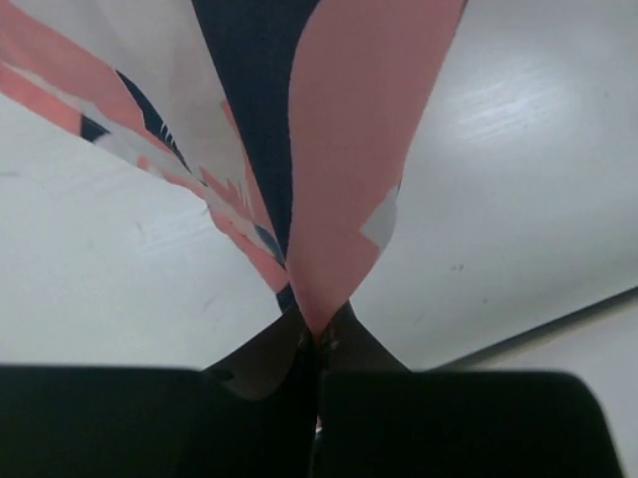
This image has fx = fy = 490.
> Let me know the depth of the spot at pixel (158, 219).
26.7 centimetres
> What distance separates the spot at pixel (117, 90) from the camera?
22.0 centimetres
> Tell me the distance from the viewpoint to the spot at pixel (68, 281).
27.7 centimetres
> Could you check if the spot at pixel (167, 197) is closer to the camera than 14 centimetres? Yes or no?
no
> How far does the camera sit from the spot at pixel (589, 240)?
32.7 centimetres
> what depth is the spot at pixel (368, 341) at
9.2 centimetres
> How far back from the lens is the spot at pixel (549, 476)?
2.8 centimetres
